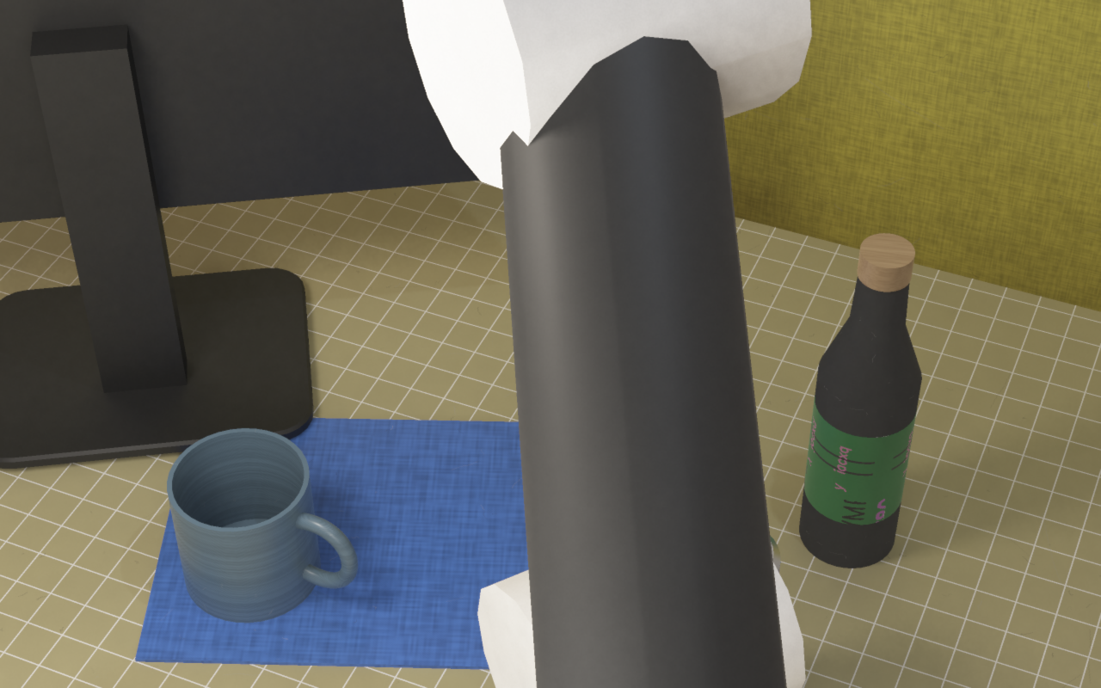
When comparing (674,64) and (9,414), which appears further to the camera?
(9,414)

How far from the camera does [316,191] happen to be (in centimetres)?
127.0

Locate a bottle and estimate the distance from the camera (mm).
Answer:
[864,416], 1139 mm

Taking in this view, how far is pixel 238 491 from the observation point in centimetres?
123.2

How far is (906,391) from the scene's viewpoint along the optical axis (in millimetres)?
1136

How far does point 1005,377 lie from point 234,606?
542mm

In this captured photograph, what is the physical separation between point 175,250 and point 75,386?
0.16 m

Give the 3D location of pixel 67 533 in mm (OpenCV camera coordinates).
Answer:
(-304, 119, 1252)

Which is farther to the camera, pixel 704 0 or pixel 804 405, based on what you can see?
pixel 804 405

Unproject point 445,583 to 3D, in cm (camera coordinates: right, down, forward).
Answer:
(-6.4, 14.7, 121.7)

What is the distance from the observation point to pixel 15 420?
4.292 feet

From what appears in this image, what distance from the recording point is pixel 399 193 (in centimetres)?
150.2

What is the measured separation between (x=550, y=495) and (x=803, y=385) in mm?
700

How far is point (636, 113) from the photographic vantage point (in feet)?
2.29

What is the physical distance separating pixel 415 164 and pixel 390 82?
6.6 centimetres

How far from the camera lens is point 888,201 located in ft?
5.02

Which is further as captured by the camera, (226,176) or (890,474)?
(226,176)

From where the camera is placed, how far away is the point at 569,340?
0.68 metres
